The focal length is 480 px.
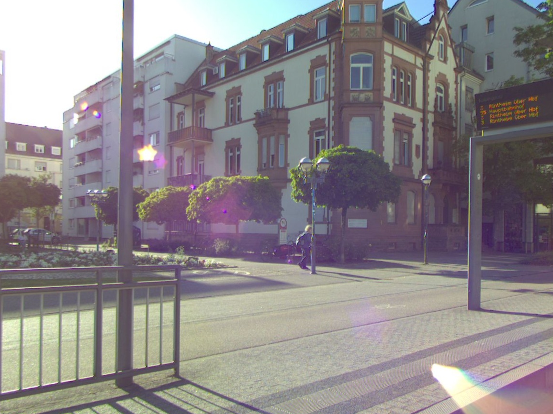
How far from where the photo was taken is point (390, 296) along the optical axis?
9.78m

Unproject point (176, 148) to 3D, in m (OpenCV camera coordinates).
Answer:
(-9.58, -5.37, 45.37)

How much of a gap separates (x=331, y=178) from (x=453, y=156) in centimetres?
1891

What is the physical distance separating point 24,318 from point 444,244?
2925 centimetres

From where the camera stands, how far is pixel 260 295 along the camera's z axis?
1049cm

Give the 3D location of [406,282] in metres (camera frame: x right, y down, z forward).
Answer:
(3.59, 2.01, 13.20)

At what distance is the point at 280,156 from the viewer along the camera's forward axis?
38143mm

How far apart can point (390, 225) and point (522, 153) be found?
9.71 m

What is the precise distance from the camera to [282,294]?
34.7 ft

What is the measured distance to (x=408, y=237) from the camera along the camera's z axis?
3223 cm

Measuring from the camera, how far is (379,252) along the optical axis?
27.7m

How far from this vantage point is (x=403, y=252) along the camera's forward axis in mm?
28853

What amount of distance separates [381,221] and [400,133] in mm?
6139

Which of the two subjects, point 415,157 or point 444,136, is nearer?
point 415,157

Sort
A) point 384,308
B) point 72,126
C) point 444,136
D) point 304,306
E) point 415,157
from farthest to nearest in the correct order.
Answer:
1. point 72,126
2. point 444,136
3. point 415,157
4. point 304,306
5. point 384,308

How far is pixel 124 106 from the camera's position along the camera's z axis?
3.87m

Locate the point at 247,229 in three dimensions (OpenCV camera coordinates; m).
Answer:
(-2.25, 1.67, 36.91)

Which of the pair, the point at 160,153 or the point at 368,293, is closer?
the point at 368,293

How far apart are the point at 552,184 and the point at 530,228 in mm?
7153

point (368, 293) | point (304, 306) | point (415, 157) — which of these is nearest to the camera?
point (304, 306)

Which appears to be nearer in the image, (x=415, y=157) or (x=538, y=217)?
(x=415, y=157)

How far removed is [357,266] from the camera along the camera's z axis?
754 inches

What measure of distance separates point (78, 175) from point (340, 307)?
207 feet
